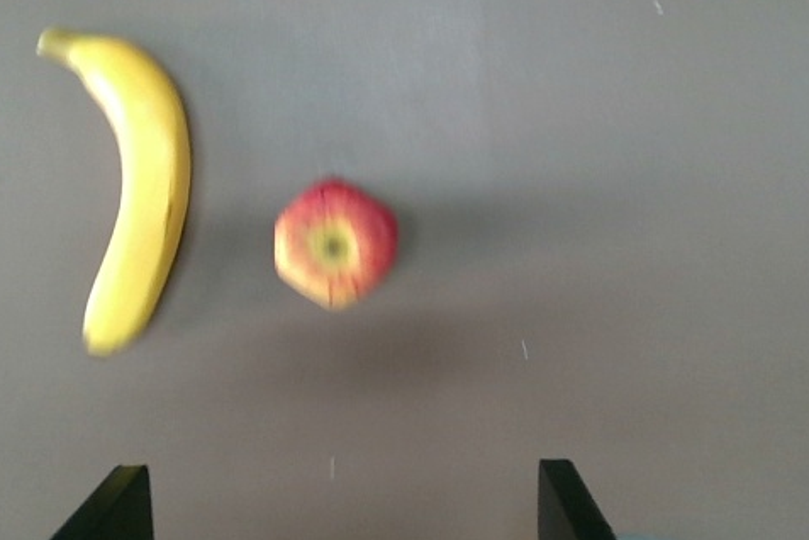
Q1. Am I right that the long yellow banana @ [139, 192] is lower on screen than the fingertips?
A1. No

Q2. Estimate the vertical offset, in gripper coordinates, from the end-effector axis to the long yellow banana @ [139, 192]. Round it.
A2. Up by 6 cm

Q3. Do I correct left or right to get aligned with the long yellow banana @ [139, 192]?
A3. Left

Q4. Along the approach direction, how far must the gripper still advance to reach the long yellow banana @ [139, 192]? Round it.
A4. 21 cm

